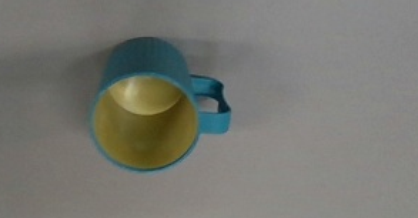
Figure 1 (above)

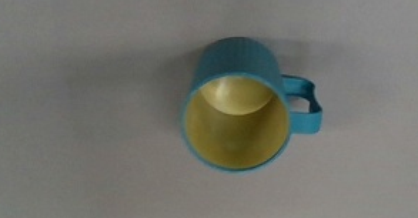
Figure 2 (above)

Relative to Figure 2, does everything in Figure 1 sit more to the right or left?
Left
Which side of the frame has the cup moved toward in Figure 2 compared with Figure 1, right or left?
Right
